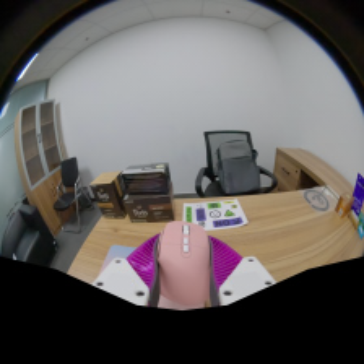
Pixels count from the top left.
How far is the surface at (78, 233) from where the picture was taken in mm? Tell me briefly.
About 1318 millimetres from the camera.

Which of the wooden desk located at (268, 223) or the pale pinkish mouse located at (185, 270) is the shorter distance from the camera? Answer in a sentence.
I'd say the pale pinkish mouse.

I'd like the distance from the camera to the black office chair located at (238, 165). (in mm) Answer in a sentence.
It's roughly 1007 millimetres from the lens.

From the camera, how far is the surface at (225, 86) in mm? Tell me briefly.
Somewhere near 1221 millimetres.

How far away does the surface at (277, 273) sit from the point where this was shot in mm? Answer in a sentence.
The surface at (277, 273) sits about 216 millimetres away.

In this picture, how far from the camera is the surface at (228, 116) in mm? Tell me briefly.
About 1373 millimetres.

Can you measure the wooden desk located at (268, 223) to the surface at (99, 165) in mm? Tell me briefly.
Estimated: 1995 millimetres.

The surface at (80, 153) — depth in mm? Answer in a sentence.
Its depth is about 1662 millimetres.

